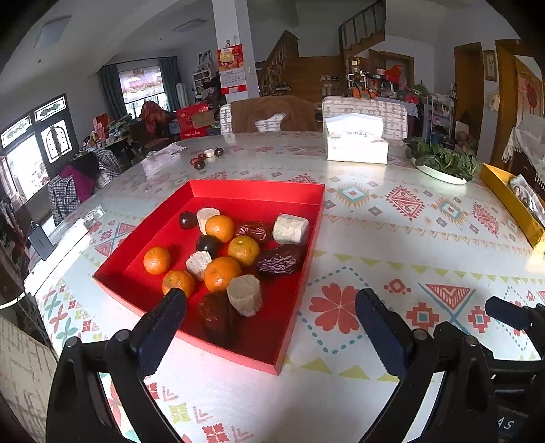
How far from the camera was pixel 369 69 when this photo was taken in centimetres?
219.4

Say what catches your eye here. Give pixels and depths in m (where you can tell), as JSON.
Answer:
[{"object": "red tray", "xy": [160, 235], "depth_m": 0.279}, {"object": "white tissue box", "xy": [356, 143], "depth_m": 0.389}, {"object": "yellow box", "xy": [511, 201]}]

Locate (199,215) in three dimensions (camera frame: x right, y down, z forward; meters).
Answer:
(-0.093, -0.018, 0.259)

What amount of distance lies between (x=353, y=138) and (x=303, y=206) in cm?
22.4

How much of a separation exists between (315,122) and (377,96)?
2.153 metres

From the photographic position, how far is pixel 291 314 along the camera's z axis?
0.450 ft

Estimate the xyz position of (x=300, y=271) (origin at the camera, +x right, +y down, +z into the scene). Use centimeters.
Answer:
(3.0, 4.2, 20.7)

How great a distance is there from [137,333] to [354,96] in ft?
8.988

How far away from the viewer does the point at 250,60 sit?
2.035 metres

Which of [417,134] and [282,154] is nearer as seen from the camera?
[282,154]

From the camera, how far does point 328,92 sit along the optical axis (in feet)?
9.236

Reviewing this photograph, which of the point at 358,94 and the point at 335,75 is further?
the point at 335,75

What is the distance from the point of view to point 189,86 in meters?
5.225

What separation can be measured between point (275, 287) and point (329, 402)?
118 mm

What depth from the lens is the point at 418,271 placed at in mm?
184

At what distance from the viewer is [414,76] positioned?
2735mm

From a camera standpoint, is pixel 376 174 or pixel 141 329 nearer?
pixel 141 329

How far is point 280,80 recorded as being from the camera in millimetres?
3262
